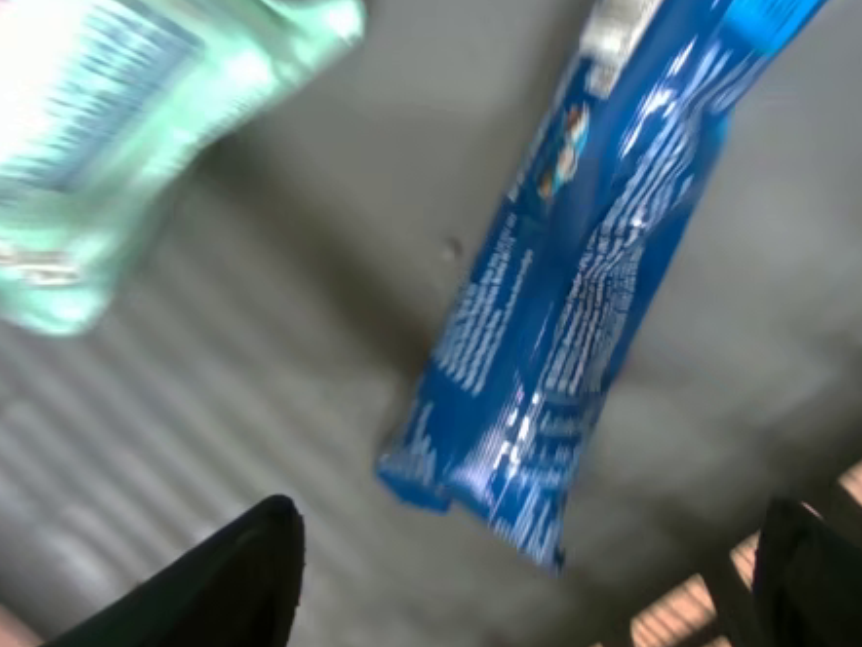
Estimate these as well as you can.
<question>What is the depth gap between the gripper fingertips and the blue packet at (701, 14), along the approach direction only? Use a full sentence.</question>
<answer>Looking down the gripper's axis, the fingertips are behind the blue packet at (701, 14) by 89 millimeters.</answer>
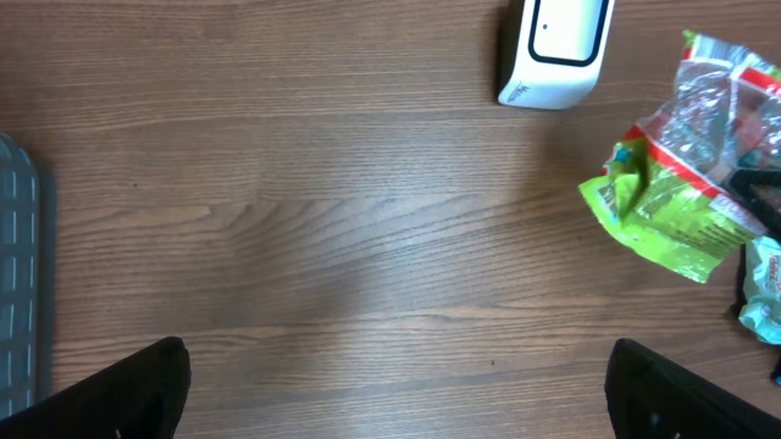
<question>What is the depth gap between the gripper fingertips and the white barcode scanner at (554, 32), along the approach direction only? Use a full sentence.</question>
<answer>Looking down the gripper's axis, the fingertips are behind the white barcode scanner at (554, 32) by 346 millimeters.</answer>
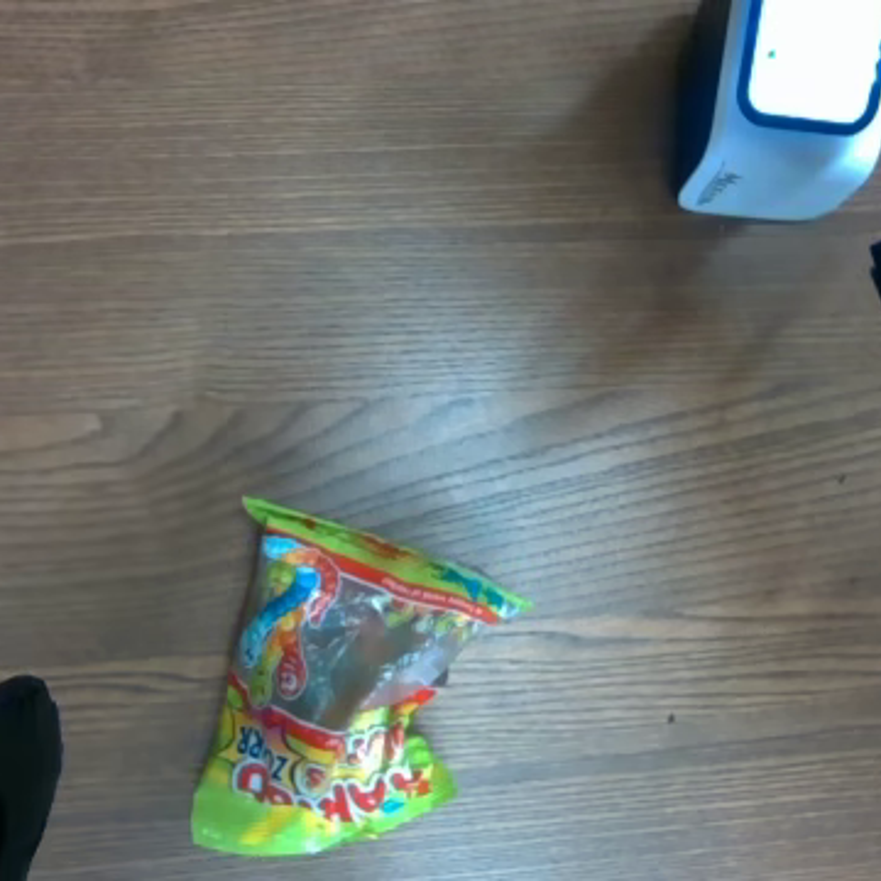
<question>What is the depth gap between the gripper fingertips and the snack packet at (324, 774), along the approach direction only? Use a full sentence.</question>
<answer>Looking down the gripper's axis, the fingertips are behind the snack packet at (324, 774) by 193 millimeters.</answer>
